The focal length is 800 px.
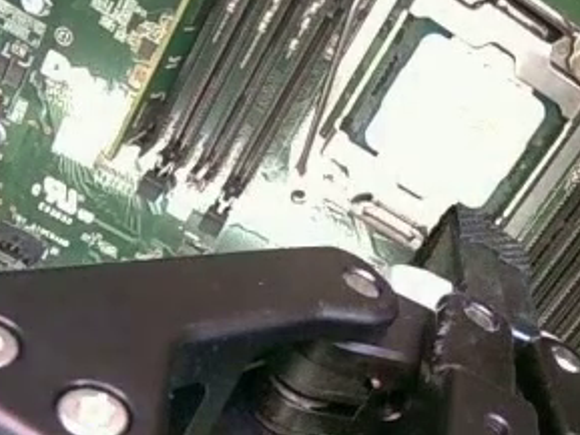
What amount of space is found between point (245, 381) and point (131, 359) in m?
0.035

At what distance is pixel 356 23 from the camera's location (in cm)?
24.0

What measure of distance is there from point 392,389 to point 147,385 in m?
0.047

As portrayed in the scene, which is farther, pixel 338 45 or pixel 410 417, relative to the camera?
pixel 338 45

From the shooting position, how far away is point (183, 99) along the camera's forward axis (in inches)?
9.94

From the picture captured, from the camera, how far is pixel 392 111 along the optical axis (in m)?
0.240

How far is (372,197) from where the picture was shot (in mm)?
252

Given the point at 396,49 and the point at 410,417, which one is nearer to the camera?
the point at 410,417

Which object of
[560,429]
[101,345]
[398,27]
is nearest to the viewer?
[101,345]

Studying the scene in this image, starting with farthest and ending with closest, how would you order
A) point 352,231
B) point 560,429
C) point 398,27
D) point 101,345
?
1. point 352,231
2. point 398,27
3. point 560,429
4. point 101,345

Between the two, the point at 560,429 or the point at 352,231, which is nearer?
the point at 560,429

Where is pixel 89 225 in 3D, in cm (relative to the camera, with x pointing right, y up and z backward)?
(-6.5, -0.3, -27.6)

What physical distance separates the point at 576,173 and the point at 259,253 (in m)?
0.164

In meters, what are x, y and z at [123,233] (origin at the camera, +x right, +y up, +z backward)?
(-0.054, -0.006, -0.275)

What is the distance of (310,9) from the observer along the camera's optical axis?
0.787 ft

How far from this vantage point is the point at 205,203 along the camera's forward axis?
0.820 ft

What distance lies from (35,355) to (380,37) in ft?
0.595

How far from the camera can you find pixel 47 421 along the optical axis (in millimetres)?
71

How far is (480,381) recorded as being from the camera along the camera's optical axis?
100mm

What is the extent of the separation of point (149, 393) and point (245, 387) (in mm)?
37

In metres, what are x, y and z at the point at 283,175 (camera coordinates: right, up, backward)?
(-0.001, 0.013, -0.259)

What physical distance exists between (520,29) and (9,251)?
0.180m

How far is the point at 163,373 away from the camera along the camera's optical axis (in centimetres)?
8.3
